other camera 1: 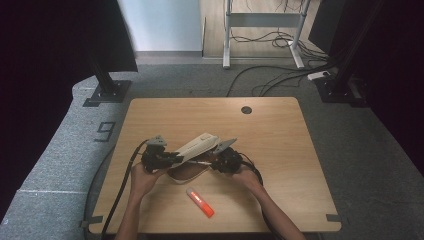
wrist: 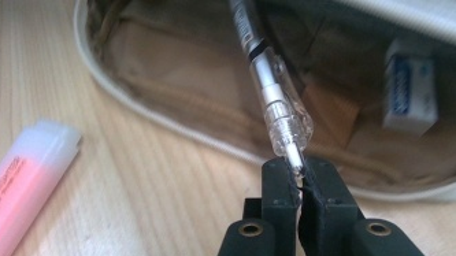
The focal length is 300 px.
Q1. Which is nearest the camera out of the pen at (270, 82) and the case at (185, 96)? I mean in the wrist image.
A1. Closer: the pen

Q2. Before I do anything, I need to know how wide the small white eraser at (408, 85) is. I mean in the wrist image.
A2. It's about 0.8 in across.

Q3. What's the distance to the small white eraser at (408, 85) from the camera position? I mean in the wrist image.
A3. I'd say 4.9 in.

